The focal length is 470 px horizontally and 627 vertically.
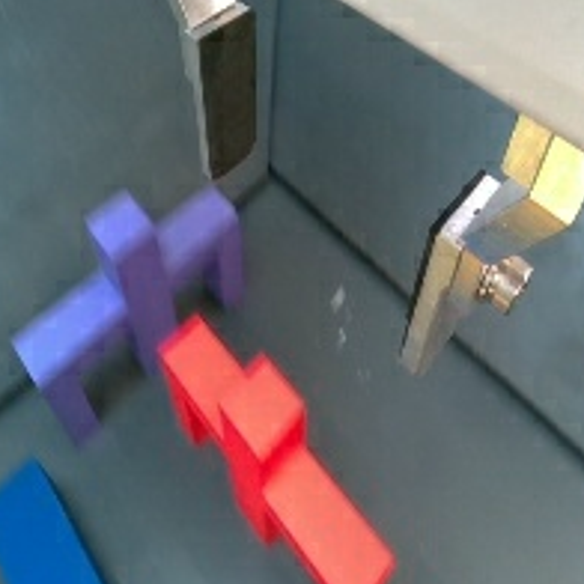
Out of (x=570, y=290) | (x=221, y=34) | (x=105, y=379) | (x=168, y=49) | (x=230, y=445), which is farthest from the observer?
(x=168, y=49)

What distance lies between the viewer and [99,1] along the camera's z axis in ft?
1.165

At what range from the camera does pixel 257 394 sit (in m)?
0.226

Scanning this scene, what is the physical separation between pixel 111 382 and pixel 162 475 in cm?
7.3

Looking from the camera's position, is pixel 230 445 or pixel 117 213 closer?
pixel 230 445

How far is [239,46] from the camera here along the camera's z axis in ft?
0.453

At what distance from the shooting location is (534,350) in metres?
0.331

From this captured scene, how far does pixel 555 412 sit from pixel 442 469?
87 mm

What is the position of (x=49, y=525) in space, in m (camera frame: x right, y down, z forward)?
(-0.138, 0.099, 0.255)

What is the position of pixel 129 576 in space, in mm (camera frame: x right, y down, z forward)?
(-100, 131, 276)

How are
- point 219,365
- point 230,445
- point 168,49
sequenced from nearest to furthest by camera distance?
point 230,445 < point 219,365 < point 168,49

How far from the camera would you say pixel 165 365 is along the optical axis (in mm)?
278

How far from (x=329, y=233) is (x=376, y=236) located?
1.77 inches

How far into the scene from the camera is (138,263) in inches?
11.27

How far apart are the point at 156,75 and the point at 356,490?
0.944ft

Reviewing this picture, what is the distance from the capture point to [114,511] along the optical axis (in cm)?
29.7

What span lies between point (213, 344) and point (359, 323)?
0.137 metres

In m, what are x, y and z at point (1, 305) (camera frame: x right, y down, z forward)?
(-0.207, 0.007, 0.328)

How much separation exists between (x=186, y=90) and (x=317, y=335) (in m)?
0.191

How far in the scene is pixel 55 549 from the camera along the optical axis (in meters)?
0.249

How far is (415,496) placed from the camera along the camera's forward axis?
0.303m

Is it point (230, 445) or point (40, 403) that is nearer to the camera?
point (230, 445)

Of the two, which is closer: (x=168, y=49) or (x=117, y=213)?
(x=117, y=213)
